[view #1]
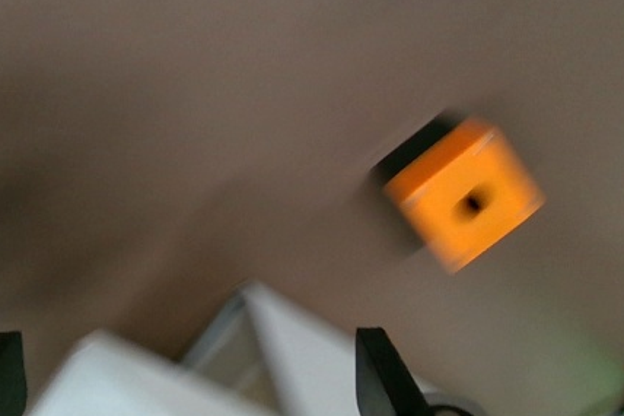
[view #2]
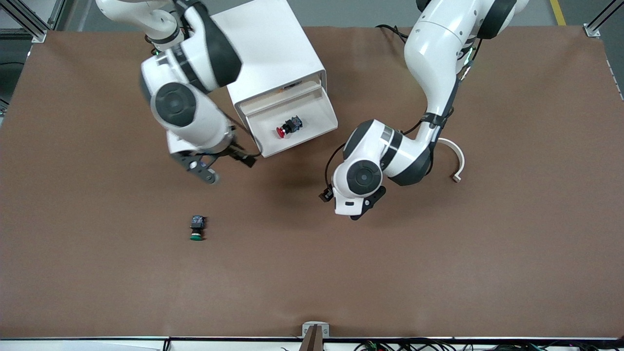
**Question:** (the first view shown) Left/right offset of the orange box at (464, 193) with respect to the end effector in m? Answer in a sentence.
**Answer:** The lateral offset of the orange box at (464, 193) from the gripper fingertips is 0.182m to the right.

